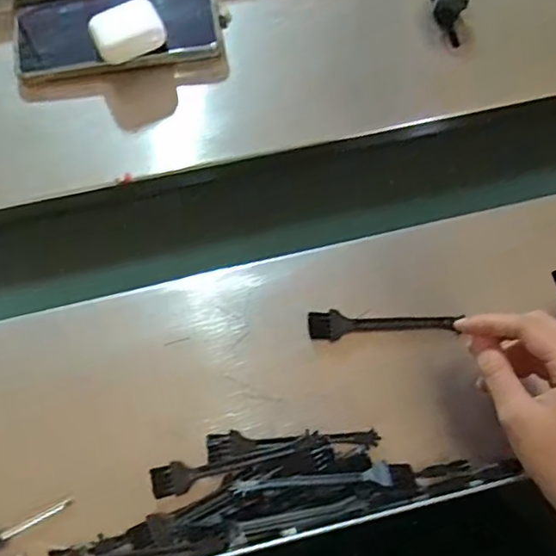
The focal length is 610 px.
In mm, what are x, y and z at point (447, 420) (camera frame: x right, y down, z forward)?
(124, 104, 450)

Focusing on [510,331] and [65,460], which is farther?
[65,460]

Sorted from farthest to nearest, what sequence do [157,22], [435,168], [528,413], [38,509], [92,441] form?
[435,168]
[157,22]
[92,441]
[38,509]
[528,413]

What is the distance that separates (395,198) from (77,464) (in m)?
0.491

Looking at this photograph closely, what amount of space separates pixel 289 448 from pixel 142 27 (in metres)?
0.327

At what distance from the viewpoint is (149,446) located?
41.3 centimetres

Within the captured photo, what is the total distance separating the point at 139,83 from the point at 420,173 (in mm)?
365

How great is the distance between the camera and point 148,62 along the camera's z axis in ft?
1.566

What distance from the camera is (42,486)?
1.282 ft

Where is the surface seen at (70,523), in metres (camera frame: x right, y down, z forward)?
(-0.129, 0.153, 0.376)

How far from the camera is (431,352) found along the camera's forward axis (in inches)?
18.08

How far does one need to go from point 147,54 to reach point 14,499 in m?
0.333

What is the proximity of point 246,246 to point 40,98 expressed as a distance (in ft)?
1.127

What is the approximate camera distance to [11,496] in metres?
0.385

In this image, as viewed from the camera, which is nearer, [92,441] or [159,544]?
[159,544]

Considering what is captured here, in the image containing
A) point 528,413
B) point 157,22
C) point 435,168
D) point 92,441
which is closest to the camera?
point 528,413

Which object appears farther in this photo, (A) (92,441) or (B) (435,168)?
(B) (435,168)

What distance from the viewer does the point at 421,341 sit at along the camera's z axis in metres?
0.465

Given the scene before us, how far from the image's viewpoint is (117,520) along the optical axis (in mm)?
376

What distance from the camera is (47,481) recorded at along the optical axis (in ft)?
1.292

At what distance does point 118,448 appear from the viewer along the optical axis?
0.413 m

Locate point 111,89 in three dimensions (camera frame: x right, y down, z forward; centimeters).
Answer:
(-13.4, -15.1, 48.8)

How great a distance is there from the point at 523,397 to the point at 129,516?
244mm
